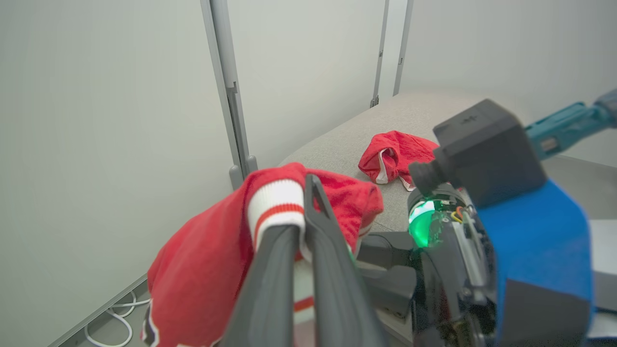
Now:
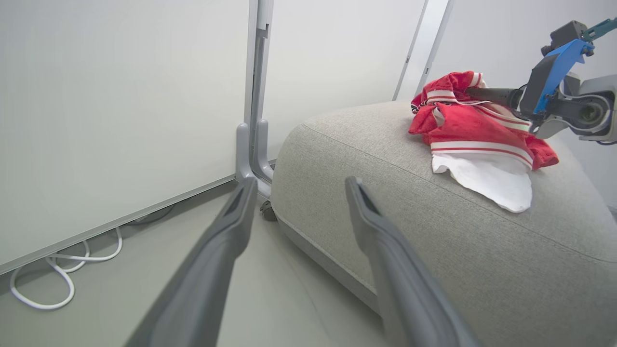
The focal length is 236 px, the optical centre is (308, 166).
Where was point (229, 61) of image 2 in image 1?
[209, 123]
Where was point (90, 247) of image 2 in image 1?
[136, 294]
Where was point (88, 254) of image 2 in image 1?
[135, 300]
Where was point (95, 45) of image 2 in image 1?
[103, 155]
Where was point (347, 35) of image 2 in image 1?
[312, 59]
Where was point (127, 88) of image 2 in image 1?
[134, 175]
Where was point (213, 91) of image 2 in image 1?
[201, 151]
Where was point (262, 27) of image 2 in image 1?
[230, 85]
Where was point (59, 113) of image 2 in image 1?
[90, 210]
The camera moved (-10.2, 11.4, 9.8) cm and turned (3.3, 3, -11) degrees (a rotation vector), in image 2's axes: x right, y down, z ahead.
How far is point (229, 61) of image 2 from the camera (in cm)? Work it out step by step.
Match in image 1: (209, 123)
Lens distortion: small
Corrected for the turn = (209, 123) rotated by (-3.3, -3, 11) degrees = (204, 117)
Shift in y = 117 - 61 = 56 px
Pixels from centre = 117 - 166 = -49 px
Depth = (focal length × move down - pixels from centre × move ahead) / shift = (236 × 11.4 - (-49) × 9.8) / 56 = (2690.4 - (-480.2)) / 56 = 3170.6 / 56 = 56.6 cm
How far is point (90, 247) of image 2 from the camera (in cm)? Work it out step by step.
Match in image 1: (136, 294)
Lens distortion: too large to triangulate
Depth by eye ≈ 51.2 cm
